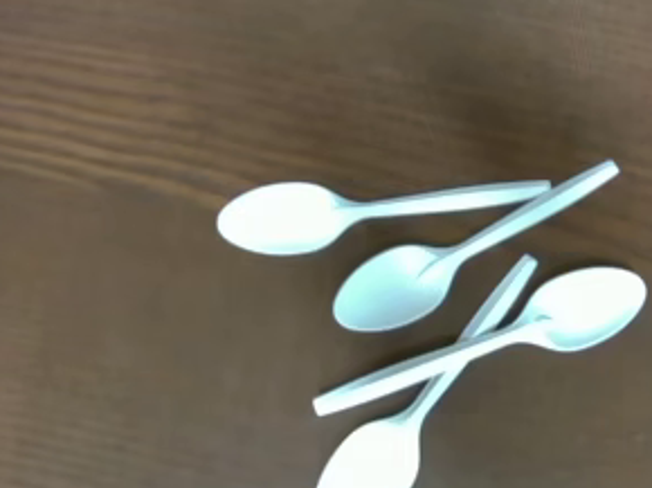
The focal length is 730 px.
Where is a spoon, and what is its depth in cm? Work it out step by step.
Location: (396, 286)
Edges: (336, 318), (599, 186)
Size in the image = √((599 - 336)² + (318 - 186)²) = 294 px
Actual size ≈ 15.4 cm
Depth = focal length × actual size / size in the image = 730 × 15.4 / 294 = 38.2 cm
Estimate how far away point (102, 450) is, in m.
0.341
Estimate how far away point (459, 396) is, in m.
0.354
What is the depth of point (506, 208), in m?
0.377
